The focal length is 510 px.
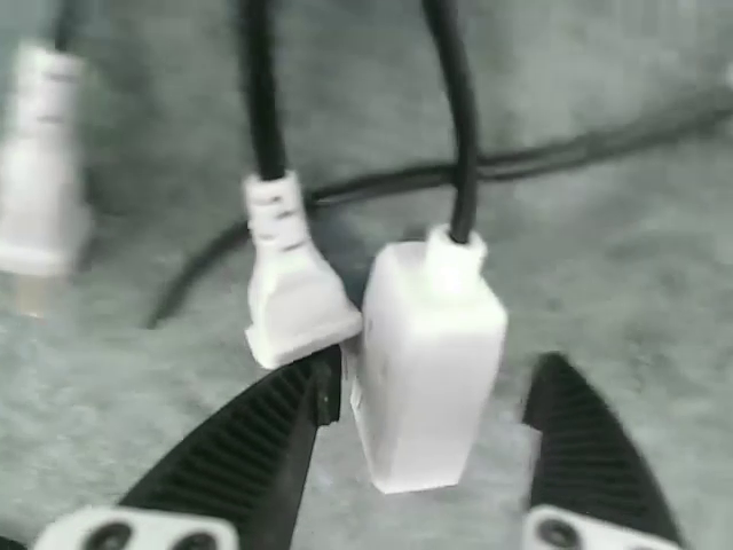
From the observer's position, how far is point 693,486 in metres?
0.154

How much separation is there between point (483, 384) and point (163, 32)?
9.4 cm

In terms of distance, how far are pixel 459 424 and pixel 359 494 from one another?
60 mm

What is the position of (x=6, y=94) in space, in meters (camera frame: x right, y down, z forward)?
(-0.075, -0.037, 0.104)

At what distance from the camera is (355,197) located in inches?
4.43

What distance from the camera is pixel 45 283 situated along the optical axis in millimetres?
106

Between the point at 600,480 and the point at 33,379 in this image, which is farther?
the point at 33,379

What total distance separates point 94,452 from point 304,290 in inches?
3.66

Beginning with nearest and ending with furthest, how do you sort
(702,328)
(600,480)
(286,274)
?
(600,480)
(286,274)
(702,328)

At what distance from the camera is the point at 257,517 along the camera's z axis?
0.081 metres

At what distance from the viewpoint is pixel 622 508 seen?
7.9 centimetres

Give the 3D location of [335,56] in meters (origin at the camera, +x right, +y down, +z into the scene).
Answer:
(-0.008, -0.042, 0.099)

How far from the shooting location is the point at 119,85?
0.103 meters

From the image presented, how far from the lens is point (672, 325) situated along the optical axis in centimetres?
12.7

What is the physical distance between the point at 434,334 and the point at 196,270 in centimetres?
6.0

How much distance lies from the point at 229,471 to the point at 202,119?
0.224ft

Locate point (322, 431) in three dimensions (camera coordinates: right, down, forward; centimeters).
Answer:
(-1.6, 4.4, 14.7)

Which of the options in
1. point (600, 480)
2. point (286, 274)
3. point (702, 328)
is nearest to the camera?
point (600, 480)

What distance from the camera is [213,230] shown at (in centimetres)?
11.7

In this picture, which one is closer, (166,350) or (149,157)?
(149,157)

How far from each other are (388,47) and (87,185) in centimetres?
7.1

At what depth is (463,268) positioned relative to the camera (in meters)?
0.102

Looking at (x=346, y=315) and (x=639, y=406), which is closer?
(x=346, y=315)
